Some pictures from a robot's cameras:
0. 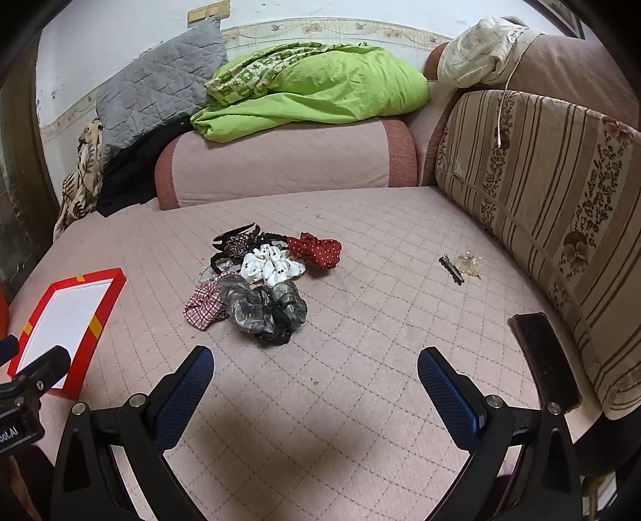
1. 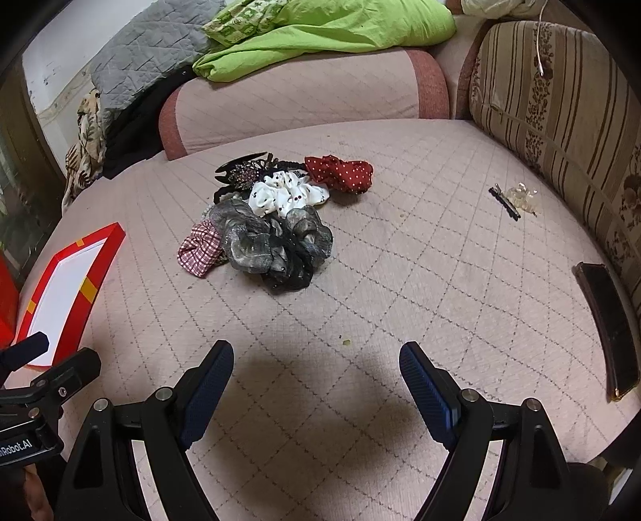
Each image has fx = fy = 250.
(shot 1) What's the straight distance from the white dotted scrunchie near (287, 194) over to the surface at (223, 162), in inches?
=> 9.5 inches
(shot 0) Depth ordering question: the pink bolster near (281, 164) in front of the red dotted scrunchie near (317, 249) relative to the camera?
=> no
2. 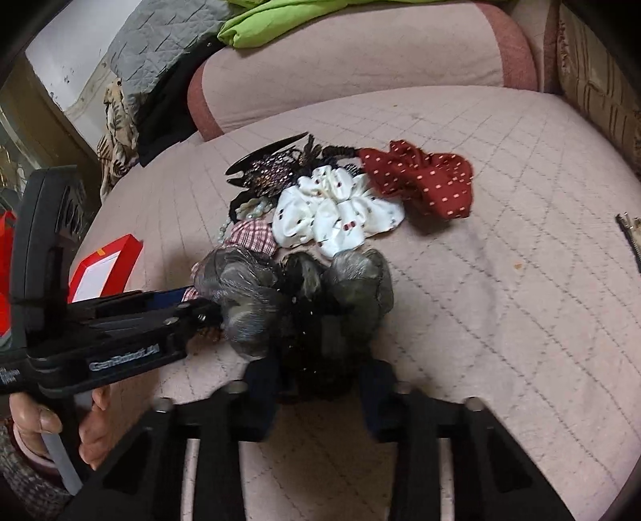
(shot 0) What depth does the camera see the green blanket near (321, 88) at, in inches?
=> 20.6 inches
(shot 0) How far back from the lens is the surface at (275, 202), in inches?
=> 22.5 inches
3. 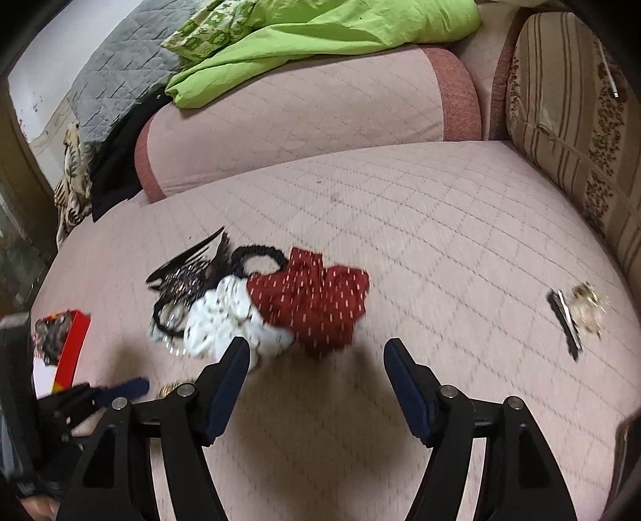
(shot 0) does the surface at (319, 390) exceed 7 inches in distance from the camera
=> yes
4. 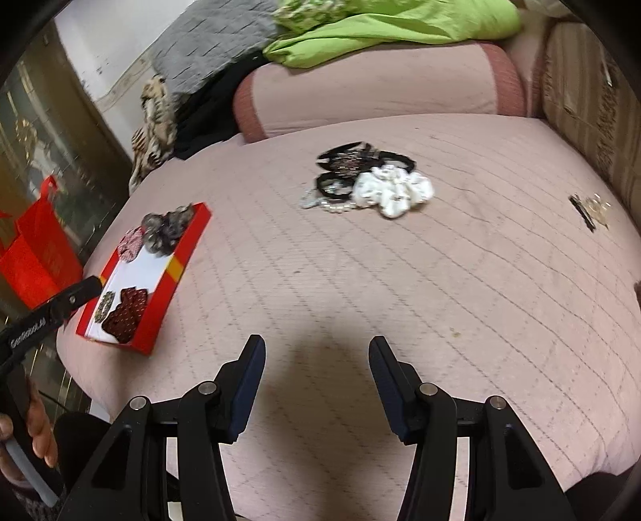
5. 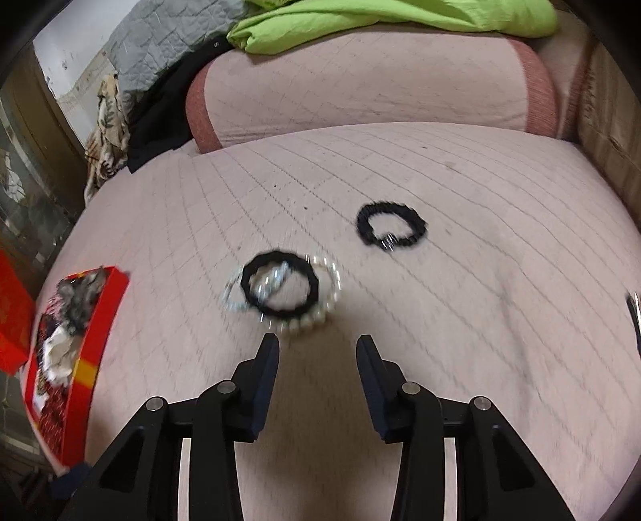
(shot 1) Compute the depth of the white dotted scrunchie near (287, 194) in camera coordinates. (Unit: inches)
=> 10.5 inches
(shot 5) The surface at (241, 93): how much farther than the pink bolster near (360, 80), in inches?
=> 2.0 inches
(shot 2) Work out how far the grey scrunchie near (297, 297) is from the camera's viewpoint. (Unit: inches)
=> 4.4 inches
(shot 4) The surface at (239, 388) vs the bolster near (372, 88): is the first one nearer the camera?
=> yes
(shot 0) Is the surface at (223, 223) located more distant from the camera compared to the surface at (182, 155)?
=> no
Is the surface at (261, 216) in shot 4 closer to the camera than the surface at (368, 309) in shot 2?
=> no
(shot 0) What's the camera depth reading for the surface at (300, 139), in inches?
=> 23.0 inches
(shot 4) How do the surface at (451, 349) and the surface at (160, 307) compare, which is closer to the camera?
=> the surface at (451, 349)
